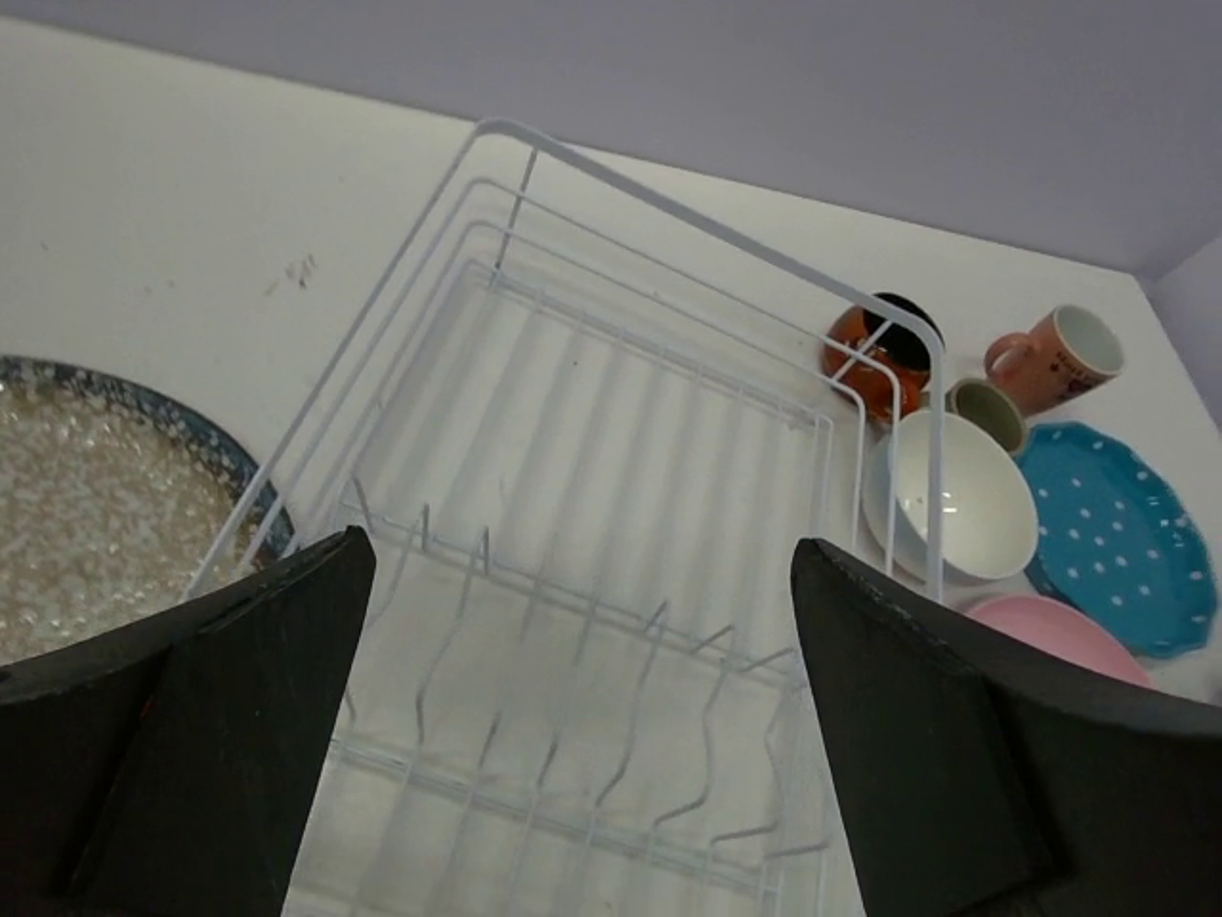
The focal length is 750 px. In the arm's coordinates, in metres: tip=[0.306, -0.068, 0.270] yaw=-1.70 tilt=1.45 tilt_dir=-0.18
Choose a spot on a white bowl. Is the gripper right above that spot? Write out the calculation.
White bowl: pixel (990, 526)
Where the gripper would land: (413, 766)
Error right in the image ≈ 0.354 m
Error up in the image ≈ 0.169 m
Image right, in the arm's axes = (cos(yaw), sin(yaw)) = (cos(-1.70), sin(-1.70)) = (-0.129, -0.992)
Image up, in the arm's axes = (-sin(yaw), cos(yaw)) = (0.992, -0.129)
Move = error right × image right + error up × image up = 0.354 × (-0.129, -0.992) + 0.169 × (0.992, -0.129) = (0.122, -0.373) m
Target = tip + move = (0.306, -0.068) + (0.122, -0.373) = (0.428, -0.441) m
Distance to move = √(0.122² + (-0.373)²) = 0.392 m
Lined up (within 0.02 m)? 0.392 ≥ 0.02, so no
